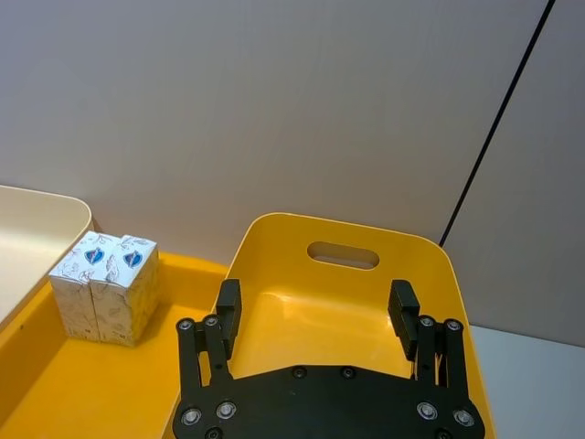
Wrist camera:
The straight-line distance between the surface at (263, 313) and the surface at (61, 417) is 209 millimeters.
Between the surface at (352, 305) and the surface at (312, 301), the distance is 49 millimeters.
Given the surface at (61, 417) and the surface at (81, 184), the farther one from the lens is the surface at (81, 184).
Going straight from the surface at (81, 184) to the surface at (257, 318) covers 256 millimeters.
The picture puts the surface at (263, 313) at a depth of 417 millimeters.
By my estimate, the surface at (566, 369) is 403 millimeters from the camera.
